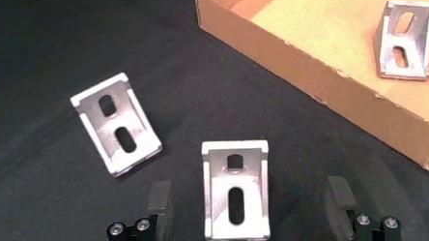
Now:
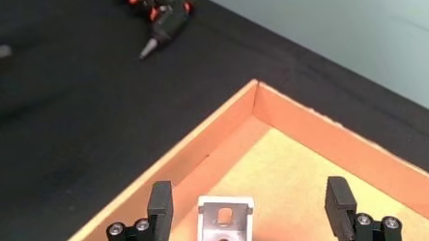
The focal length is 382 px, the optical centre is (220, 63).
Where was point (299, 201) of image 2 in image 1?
out of view
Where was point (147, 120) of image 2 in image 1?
out of view
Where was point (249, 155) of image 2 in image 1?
out of view
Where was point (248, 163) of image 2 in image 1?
out of view
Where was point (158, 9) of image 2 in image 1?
out of view
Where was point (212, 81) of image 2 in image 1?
out of view
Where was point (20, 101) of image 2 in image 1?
out of view
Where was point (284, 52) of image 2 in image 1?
out of view
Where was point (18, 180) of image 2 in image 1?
out of view
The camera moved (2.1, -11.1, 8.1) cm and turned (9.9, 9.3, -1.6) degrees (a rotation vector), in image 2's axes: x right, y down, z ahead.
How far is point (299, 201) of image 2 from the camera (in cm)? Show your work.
In image 1: out of view, so can't triangulate
Estimated depth: about 29.2 cm
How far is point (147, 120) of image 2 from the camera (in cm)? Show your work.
In image 1: out of view, so can't triangulate
Estimated depth: about 34.2 cm
